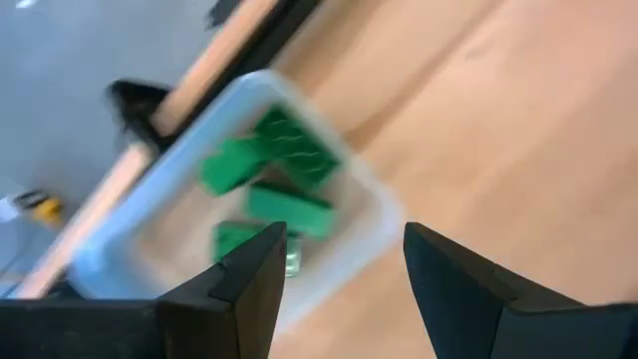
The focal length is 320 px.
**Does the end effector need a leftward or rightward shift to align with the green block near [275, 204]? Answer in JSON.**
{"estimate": "left"}

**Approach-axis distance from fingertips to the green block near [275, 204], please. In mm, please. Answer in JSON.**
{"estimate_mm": 109}

